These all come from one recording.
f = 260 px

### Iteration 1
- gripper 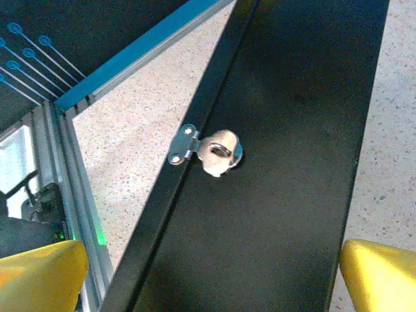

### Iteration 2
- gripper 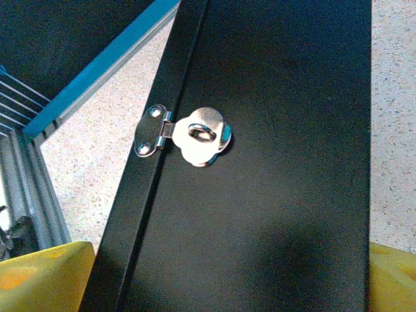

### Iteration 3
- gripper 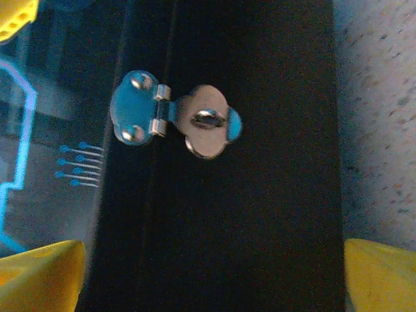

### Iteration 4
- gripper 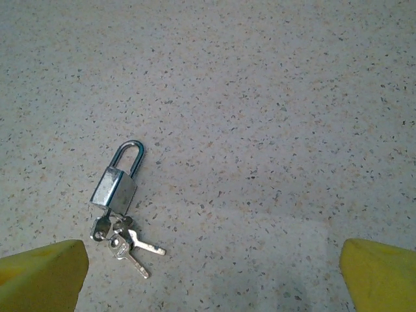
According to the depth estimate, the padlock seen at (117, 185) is 16.7 cm from the camera.
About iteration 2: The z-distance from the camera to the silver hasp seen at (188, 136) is 9.5 cm.
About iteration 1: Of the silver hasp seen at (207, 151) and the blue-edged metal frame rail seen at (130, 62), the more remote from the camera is the blue-edged metal frame rail.
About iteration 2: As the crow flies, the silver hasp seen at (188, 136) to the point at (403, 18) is 32.0 cm.
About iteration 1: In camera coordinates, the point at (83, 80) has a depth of 53.6 cm.
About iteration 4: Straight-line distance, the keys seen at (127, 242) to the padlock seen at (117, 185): 4.0 cm.
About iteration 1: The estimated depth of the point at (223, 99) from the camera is 13.8 cm.
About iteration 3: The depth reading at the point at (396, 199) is 11.4 cm.
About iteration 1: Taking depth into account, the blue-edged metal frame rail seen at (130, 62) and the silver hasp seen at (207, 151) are 45.8 cm apart.
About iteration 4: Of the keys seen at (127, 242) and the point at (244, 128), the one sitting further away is the point at (244, 128).
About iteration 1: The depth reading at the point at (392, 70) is 29.4 cm.
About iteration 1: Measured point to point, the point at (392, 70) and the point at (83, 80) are 54.2 cm apart.
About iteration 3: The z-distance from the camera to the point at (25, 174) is 60.5 cm.
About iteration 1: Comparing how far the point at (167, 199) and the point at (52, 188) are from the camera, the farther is the point at (52, 188).
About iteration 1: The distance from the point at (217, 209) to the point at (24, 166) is 48.8 cm.
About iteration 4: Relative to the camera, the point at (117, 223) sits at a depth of 17.7 cm.
